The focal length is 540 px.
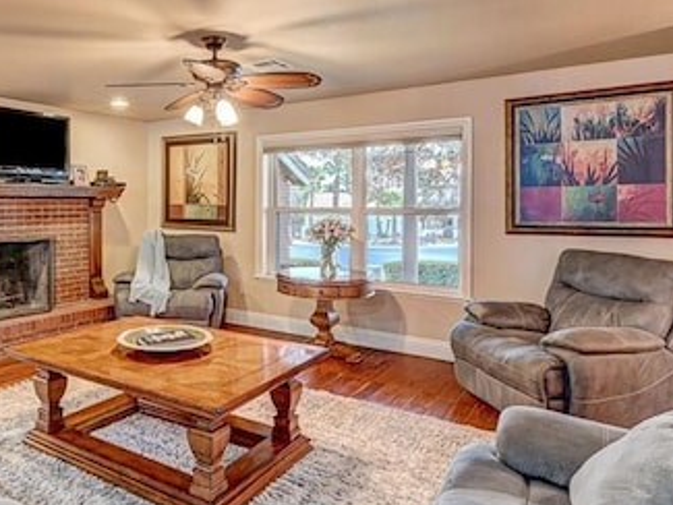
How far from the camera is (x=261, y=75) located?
3.02 metres

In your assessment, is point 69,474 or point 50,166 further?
point 50,166

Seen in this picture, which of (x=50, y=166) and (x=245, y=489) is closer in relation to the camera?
(x=245, y=489)

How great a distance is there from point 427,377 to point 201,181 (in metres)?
3.13

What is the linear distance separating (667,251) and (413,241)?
1.74 metres

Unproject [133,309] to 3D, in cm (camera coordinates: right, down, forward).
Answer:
(-197, 55, 496)

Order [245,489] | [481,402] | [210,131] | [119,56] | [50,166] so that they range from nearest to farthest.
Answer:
1. [245,489]
2. [119,56]
3. [481,402]
4. [50,166]
5. [210,131]

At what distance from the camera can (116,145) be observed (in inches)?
227

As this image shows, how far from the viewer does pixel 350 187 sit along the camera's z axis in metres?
5.30

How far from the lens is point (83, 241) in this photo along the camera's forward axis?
209 inches

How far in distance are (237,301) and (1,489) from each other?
3653 millimetres

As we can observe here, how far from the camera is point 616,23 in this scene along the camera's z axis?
11.0 ft

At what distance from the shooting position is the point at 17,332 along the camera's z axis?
4.20m

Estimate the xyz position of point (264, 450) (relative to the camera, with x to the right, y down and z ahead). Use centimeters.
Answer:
(-39, 97, 276)

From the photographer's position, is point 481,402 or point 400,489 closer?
point 400,489

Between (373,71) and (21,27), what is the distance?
8.32ft

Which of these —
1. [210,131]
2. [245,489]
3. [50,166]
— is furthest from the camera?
[210,131]

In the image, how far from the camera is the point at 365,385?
4.12 m

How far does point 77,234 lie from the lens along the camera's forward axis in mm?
5241

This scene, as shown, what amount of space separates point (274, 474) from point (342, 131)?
337cm

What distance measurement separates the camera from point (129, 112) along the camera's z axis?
5.53 metres

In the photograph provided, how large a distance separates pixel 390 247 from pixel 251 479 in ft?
9.98

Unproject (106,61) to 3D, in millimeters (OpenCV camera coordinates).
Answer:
(-1580, -1321, 3370)
